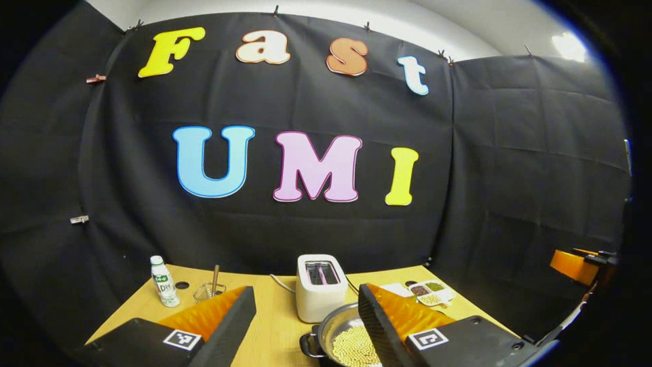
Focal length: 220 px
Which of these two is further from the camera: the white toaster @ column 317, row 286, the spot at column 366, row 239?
The spot at column 366, row 239.
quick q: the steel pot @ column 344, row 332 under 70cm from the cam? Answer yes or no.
Yes.
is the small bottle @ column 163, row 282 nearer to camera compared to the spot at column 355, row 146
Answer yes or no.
Yes.
